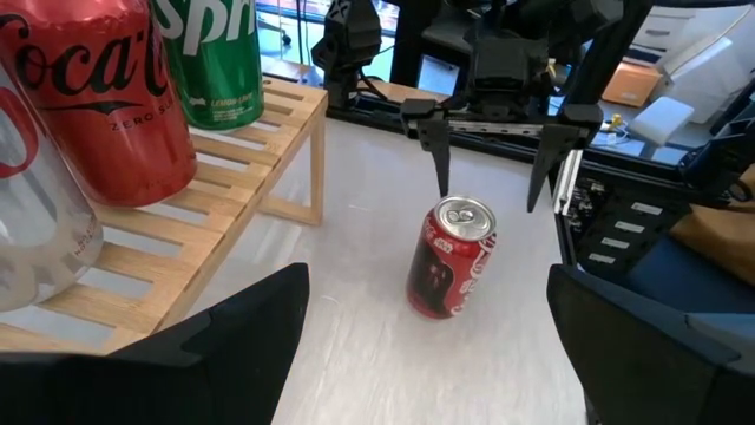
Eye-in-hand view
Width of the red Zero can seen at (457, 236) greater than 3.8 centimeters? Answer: yes
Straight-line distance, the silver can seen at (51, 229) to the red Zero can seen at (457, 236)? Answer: 25 centimeters
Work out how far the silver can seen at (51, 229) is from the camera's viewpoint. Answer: 16 centimeters
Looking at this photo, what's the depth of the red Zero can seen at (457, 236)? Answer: 31 centimeters
